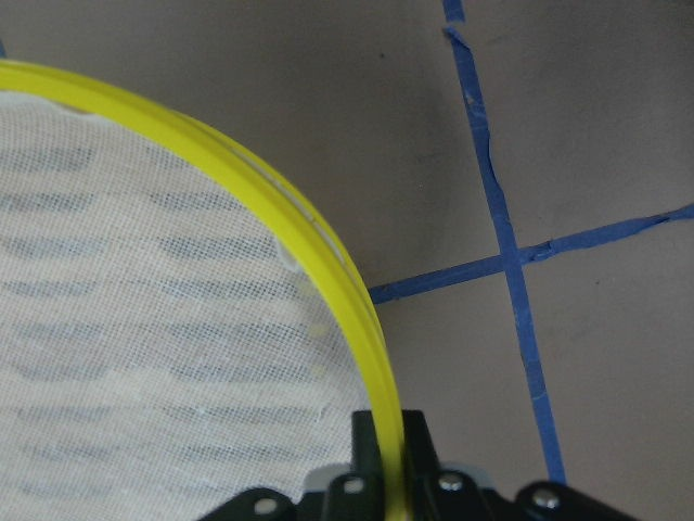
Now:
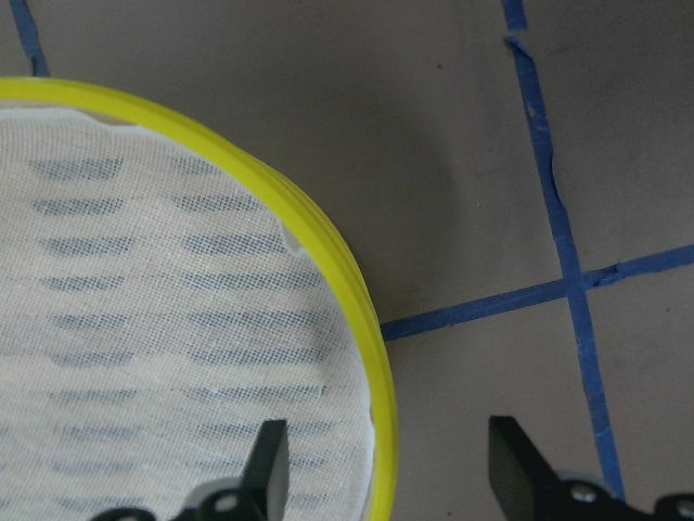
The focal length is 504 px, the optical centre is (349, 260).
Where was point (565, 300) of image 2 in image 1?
[503, 274]
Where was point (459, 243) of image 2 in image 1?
[404, 222]
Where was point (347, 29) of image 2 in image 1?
[296, 21]
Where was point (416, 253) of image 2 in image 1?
[364, 232]
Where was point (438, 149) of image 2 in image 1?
[383, 134]
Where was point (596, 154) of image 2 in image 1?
[530, 138]
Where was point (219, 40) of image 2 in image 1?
[174, 31]
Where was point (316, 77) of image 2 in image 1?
[267, 66]
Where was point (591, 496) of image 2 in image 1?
on the gripper
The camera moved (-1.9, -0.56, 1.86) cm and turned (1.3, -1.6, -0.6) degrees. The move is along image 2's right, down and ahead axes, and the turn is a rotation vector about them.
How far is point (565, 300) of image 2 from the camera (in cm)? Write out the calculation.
Same point in image 1: (503, 274)
Lens distortion: small
Corrected for the turn = (503, 274) rotated by (-1.3, 1.6, 0.6) degrees = (518, 287)
Parallax in x = 518 - 565 = -47 px
Pixels from centre = 518 - 349 = 169 px
Depth = (focal length × move right - pixels from centre × move ahead) / parallax = (504 × (-1.9) - 169 × 1.86) / (-47) = (-957.6 - 314.34) / (-47) = -1271.94 / (-47) = 27.1 cm
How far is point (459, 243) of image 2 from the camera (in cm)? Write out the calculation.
Same point in image 1: (404, 222)
Lens distortion: small
Corrected for the turn = (404, 222) rotated by (-1.3, 1.6, 0.6) degrees = (419, 234)
Parallax in x = 419 - 459 = -40 px
Pixels from centre = 419 - 349 = 70 px
Depth = (focal length × move right - pixels from centre × move ahead) / parallax = (504 × (-1.9) - 70 × 1.86) / (-40) = (-957.6 - 130.2) / (-40) = -1087.8 / (-40) = 27.2 cm
